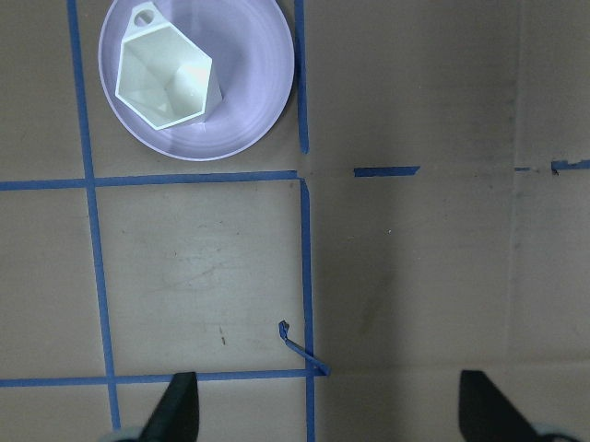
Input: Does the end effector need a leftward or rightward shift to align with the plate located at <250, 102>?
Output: left
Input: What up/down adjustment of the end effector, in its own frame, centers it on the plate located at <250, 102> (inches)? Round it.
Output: up: 6 inches
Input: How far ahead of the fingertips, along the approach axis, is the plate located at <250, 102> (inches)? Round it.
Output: 12 inches
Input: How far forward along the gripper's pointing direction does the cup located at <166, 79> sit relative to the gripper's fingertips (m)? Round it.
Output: 0.31 metres
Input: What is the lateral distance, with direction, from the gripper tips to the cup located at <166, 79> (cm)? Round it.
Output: left: 15 centimetres
